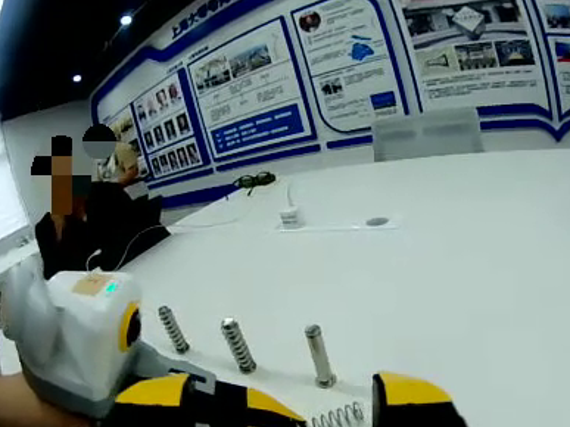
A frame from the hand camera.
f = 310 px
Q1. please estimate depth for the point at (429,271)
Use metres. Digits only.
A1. 0.34

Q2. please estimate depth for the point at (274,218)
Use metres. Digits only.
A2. 0.72

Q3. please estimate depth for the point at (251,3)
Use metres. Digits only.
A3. 2.21

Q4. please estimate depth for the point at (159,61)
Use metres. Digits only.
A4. 2.97

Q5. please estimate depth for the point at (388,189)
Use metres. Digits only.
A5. 0.72

